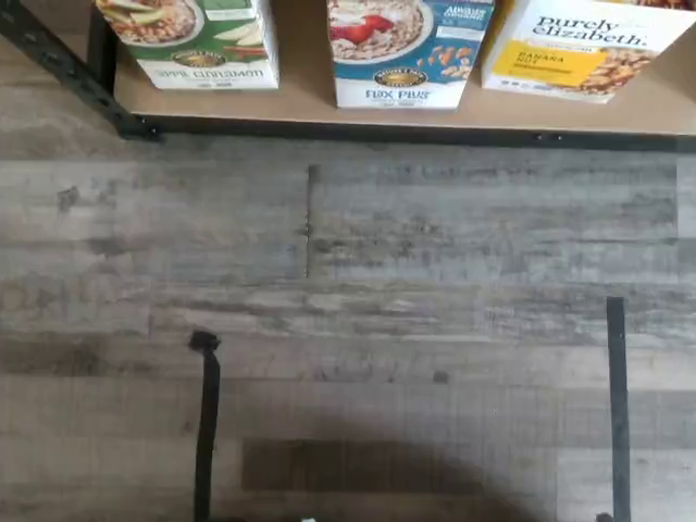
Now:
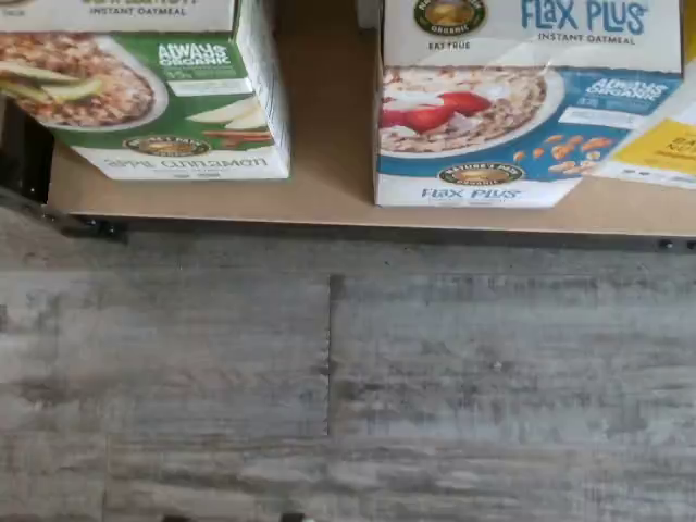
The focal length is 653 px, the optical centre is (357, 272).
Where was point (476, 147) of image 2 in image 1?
[392, 55]
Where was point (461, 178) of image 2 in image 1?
[389, 81]
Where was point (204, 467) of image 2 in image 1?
[221, 298]
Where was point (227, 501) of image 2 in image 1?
[237, 321]
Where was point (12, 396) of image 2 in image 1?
[83, 250]
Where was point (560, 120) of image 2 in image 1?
[437, 35]
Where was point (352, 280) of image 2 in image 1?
[325, 169]
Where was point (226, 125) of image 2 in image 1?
[238, 42]
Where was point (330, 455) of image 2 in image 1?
[308, 289]
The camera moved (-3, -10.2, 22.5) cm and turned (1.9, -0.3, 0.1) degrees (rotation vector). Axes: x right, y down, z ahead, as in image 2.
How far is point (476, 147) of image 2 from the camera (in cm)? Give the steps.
Same point in image 1: (392, 55)
Lens distortion: small
Corrected for the turn = (392, 55) rotated by (-1.9, 0.3, -0.1) degrees = (395, 79)
Shift in x = 395 - 476 = -81 px
Pixels from centre = 395 - 357 = 38 px
Depth = (focal length · move right - pixels from centre · move ahead) / shift = (653 · (-3) - 38 · 22.5) / (-81) = (-1959 - 855) / (-81) = -2814 / (-81) = 34.7 cm
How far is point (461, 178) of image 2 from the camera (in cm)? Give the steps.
Same point in image 1: (389, 81)
Lens distortion: small
Corrected for the turn = (389, 81) rotated by (-1.9, 0.3, -0.1) degrees = (392, 104)
Shift in y = 104 - 178 = -74 px
Pixels from centre = 104 - 272 = -168 px
Depth = (focal length · move down - pixels from centre · move ahead) / shift = (653 · (-10.2) - (-168) · 22.5) / (-74) = (-6660.6 - (-3780)) / (-74) = -2880.6 / (-74) = 38.9 cm
